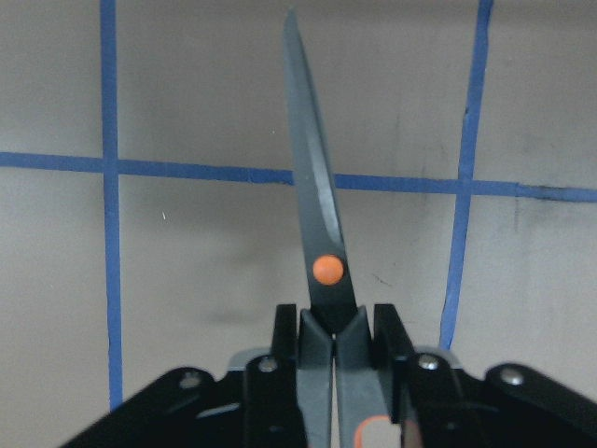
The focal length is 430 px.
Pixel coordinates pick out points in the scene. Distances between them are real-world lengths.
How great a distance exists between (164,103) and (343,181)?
13.4 centimetres

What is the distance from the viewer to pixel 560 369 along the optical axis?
322 mm

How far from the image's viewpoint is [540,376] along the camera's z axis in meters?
0.10

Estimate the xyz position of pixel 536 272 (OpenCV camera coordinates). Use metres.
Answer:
(0.169, 0.035, 0.311)

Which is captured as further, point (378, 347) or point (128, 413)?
point (378, 347)

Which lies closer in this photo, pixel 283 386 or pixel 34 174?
pixel 283 386

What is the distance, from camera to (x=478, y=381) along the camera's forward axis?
107mm

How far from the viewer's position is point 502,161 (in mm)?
300

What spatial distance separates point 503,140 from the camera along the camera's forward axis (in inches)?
11.75

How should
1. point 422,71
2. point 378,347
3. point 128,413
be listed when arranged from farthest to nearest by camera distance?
1. point 422,71
2. point 378,347
3. point 128,413

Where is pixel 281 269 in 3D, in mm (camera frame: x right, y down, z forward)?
(-15, 33, 309)

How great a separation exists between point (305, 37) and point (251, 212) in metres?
0.12

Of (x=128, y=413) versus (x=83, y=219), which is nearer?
(x=128, y=413)

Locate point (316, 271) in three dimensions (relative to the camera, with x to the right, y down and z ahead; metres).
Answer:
(0.005, 0.016, 0.147)

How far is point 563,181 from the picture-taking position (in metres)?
0.30

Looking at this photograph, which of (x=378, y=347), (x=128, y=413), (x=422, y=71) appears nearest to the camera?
(x=128, y=413)

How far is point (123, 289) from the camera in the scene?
1.022ft

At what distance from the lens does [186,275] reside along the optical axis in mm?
310

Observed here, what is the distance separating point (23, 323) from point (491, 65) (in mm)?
379

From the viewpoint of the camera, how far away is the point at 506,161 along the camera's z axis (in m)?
0.30

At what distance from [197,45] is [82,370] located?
9.81 inches

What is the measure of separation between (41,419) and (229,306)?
173 millimetres

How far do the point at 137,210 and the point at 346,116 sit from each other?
0.525ft
